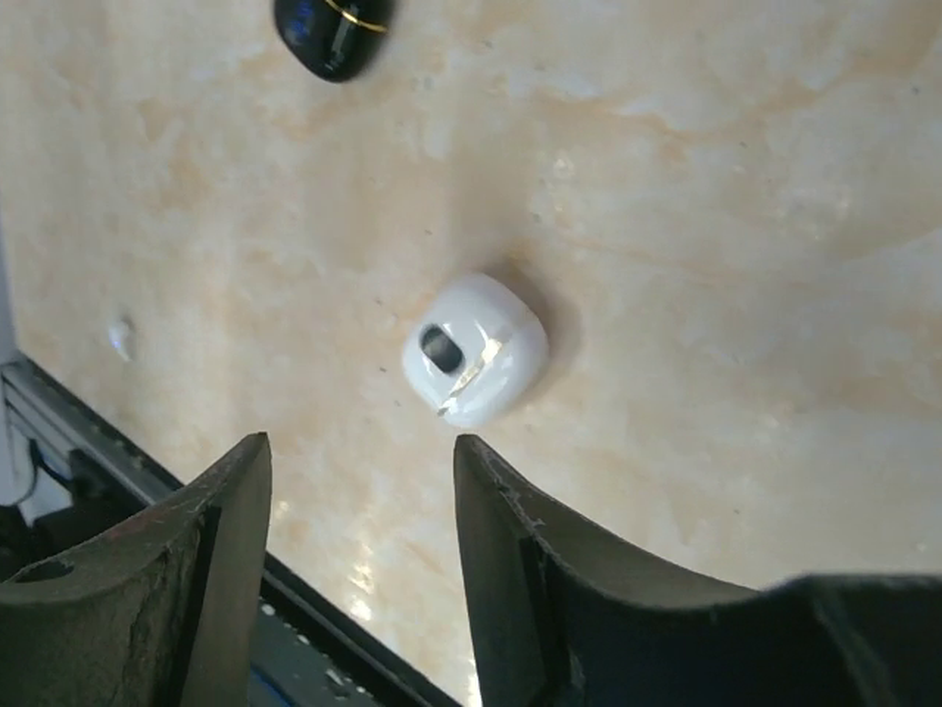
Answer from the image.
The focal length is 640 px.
### How far does the arm still need to advance before the fingertips are even with the white charging case near (477,345)?
A: 0.7 in B: 4.5 in C: 1.3 in D: 2.4 in
D

### How far does the arm still need to advance before the fingertips are even with the small glossy black case near (334,30)?
A: 13.8 in B: 30.0 in C: 2.9 in D: 6.4 in
D

### Which way should I jog the tool to line it up with the small glossy black case near (334,30), left or right?
A: right B: left
B

### How far do I need to slide sideways to line up with the white charging case near (477,345)?
A: left by 1.5 in B: right by 1.5 in
B

